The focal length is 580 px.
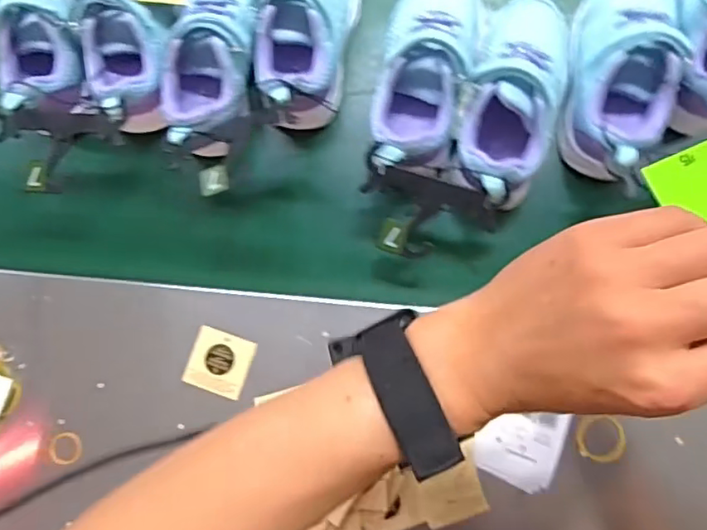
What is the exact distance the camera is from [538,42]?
16.89 inches

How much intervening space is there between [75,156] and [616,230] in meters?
0.395

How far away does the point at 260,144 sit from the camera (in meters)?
0.496

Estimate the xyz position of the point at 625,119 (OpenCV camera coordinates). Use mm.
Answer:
(208, -112, 445)

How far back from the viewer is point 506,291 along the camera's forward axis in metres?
0.235

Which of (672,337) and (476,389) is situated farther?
(476,389)

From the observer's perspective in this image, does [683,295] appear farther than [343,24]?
No

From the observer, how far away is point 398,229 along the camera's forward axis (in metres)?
0.421

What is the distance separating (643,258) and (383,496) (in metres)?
0.281

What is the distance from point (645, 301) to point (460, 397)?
0.258 feet

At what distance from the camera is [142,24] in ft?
1.430

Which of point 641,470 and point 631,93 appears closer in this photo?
point 631,93

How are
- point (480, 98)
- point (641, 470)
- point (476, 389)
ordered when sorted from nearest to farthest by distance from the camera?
point (476, 389) → point (480, 98) → point (641, 470)

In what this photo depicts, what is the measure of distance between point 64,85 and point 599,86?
40.5 cm

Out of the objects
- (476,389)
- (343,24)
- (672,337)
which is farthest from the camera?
(343,24)

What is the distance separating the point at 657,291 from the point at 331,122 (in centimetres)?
33.7

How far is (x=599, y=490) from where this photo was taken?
1.849 ft

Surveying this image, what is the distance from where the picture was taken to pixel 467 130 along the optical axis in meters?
0.422

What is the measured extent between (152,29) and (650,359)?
413mm

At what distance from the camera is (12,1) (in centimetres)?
43.7

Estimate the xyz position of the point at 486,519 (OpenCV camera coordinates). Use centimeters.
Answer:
(13.3, 25.4, 58.6)

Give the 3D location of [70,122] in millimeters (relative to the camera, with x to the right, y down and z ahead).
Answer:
(-221, -111, 450)

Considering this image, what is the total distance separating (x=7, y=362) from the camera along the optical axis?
452 mm
